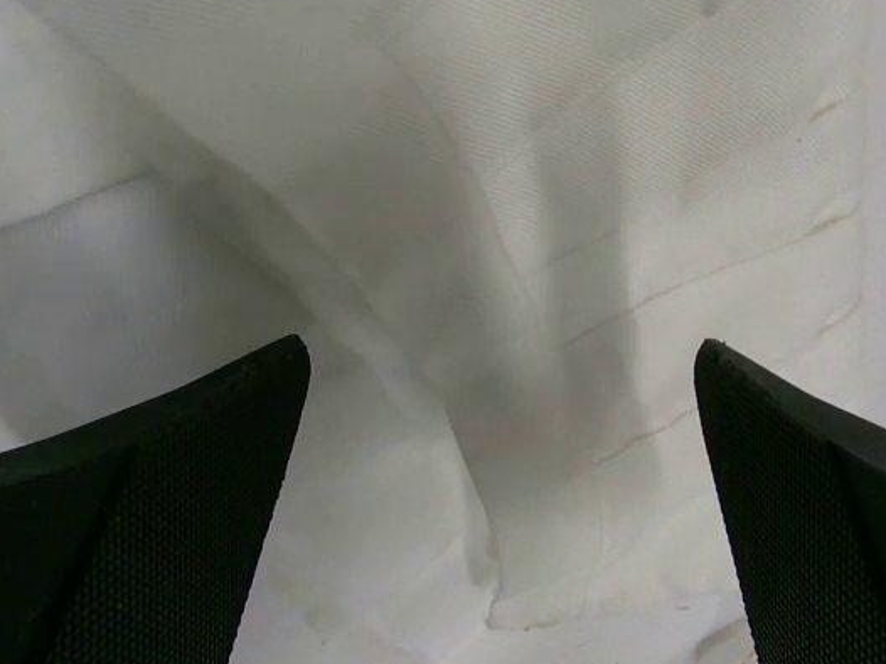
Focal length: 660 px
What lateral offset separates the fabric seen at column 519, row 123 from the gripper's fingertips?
Right by 0.004 m
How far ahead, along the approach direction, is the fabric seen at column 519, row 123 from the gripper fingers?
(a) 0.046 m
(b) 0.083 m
a
